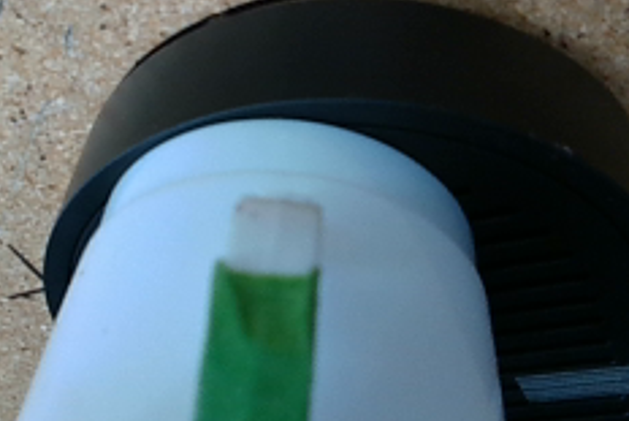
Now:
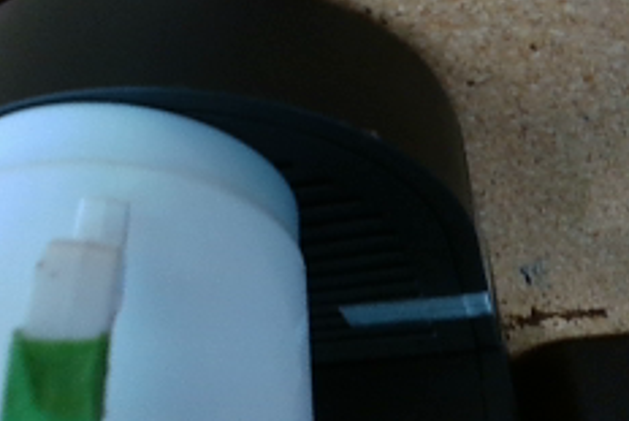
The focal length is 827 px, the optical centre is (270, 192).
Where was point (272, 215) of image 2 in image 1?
[454, 238]
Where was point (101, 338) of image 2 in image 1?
[311, 274]
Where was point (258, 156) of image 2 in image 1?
[435, 177]
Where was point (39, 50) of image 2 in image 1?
[208, 74]
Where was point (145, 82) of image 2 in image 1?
[318, 93]
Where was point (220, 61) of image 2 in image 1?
[396, 72]
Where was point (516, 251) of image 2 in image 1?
out of view
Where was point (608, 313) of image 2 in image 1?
out of view
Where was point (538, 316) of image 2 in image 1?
out of view
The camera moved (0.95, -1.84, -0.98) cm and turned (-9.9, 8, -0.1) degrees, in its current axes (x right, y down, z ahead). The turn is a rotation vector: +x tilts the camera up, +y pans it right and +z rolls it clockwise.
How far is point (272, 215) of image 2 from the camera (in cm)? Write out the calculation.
Same point in image 1: (454, 238)
Lens distortion: small
Without the rotation = (454, 238) rotated by (9.9, -8, 0.1) degrees = (336, 95)
Shift in y = 95 - 215 = -120 px
Pixels from centre = 95 - 192 = -97 px
Depth = (focal length × move down - pixels from centre × move ahead) / shift = (827 × (-1.84) - (-97) × (-0.98)) / (-120) = (-1521.68 - 95.06) / (-120) = -1616.74 / (-120) = 13.5 cm
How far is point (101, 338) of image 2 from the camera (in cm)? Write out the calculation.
Same point in image 1: (311, 274)
Lens distortion: small
Without the rotation = (311, 274) rotated by (9.9, -8, 0.1) degrees = (195, 130)
Shift in y = 130 - 338 = -208 px
Pixels from centre = 130 - 192 = -62 px
Depth = (focal length × move down - pixels from centre × move ahead) / shift = (827 × (-1.84) - (-62) × (-0.98)) / (-208) = (-1521.68 - 60.76) / (-208) = -1582.44 / (-208) = 7.6 cm
